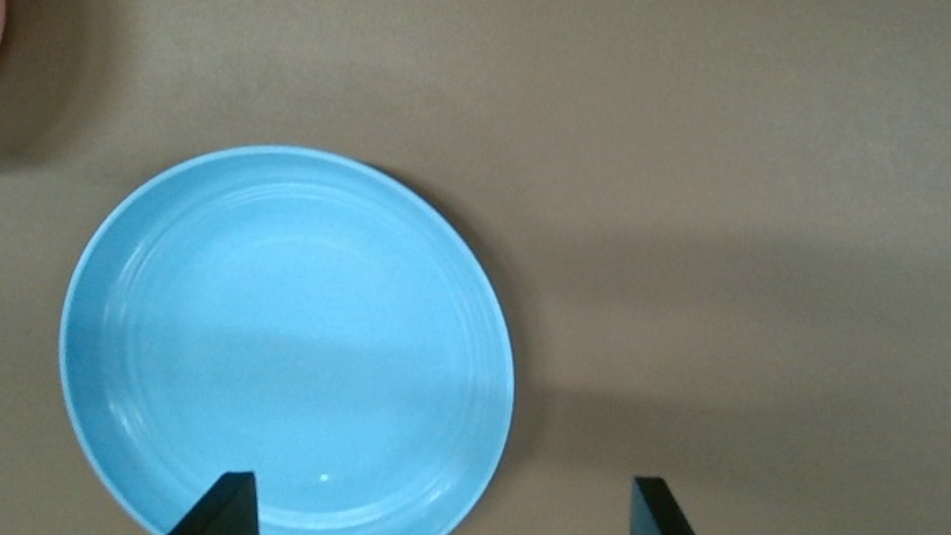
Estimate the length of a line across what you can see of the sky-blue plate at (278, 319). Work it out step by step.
True span: about 19.9 cm
Edge pixels: (77, 265), (498, 458)
Span in pixels = sqrt((498 - 77)^2 + (458 - 265)^2) = 463 px
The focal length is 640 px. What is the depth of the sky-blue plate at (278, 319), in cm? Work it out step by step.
Distance = focal length * true span / span in pixels = 640 * 19.9 / 463 = 27.5 cm
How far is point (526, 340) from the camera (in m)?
0.287
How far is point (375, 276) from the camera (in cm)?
28.0
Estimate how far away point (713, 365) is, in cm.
28.5
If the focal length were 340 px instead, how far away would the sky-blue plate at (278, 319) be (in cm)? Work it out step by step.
Distance = focal length * true span / span in pixels = 340 * 19.9 / 463 = 14.6 cm
